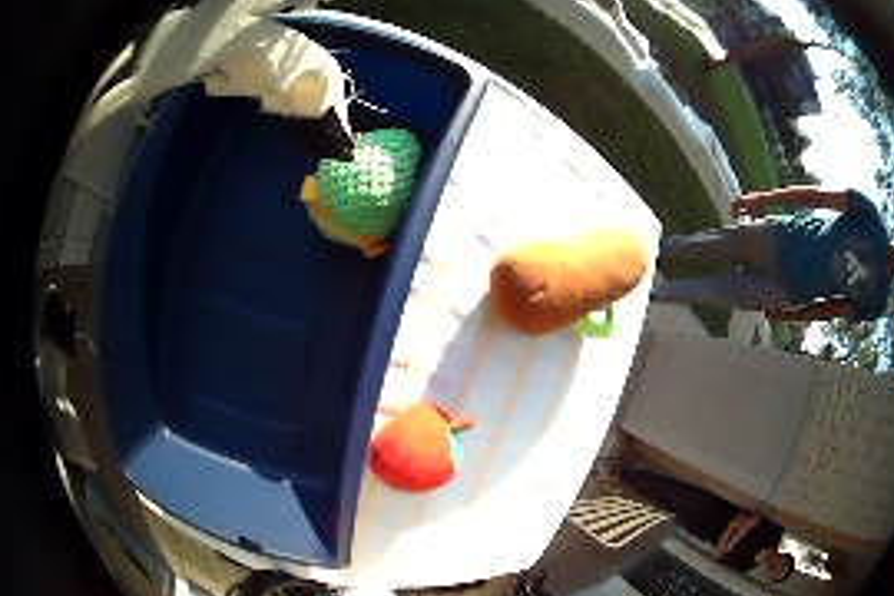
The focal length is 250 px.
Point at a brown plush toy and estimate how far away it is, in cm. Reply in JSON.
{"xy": [547, 283], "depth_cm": 19.8}
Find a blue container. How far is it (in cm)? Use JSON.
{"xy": [293, 352], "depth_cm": 17.9}
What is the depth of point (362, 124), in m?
0.171
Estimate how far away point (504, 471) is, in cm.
28.9
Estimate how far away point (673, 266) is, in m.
1.622
